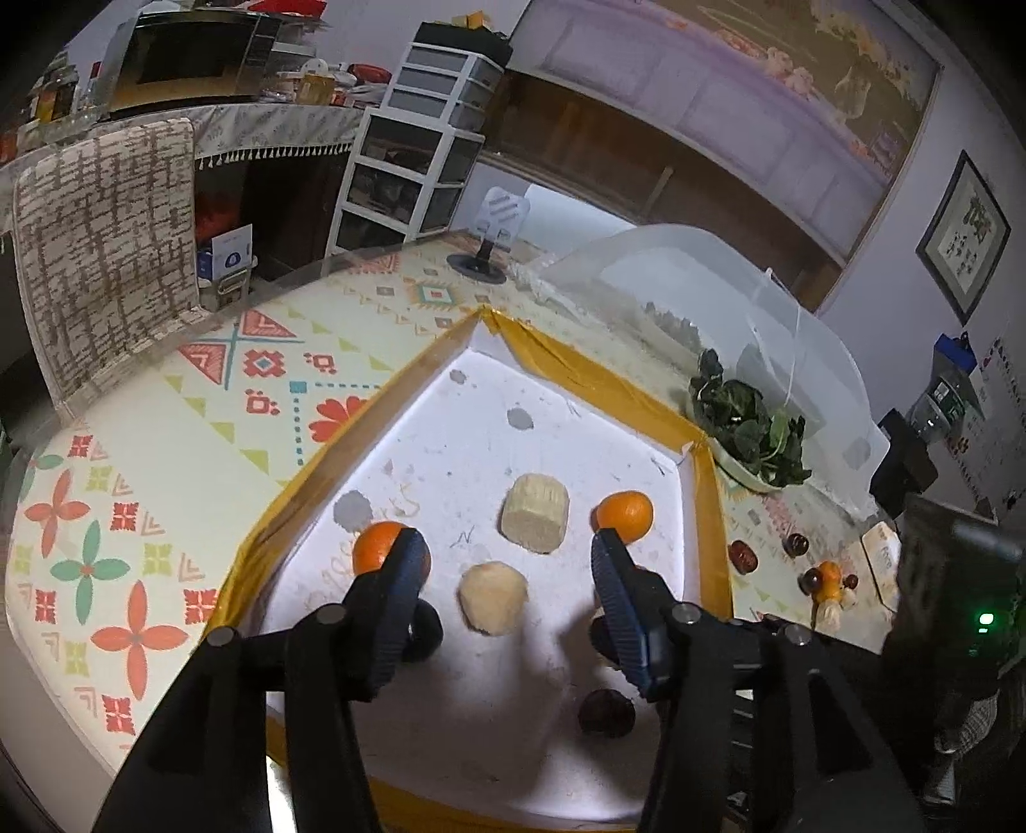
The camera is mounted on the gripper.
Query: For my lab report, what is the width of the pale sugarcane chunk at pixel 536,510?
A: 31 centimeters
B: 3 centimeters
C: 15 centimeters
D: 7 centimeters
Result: B
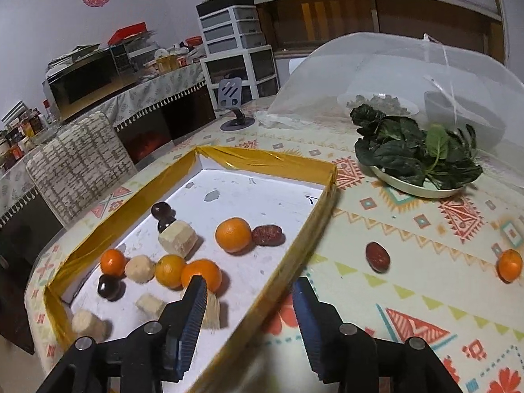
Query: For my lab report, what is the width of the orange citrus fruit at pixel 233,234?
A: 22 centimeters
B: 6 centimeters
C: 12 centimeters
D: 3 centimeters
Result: D
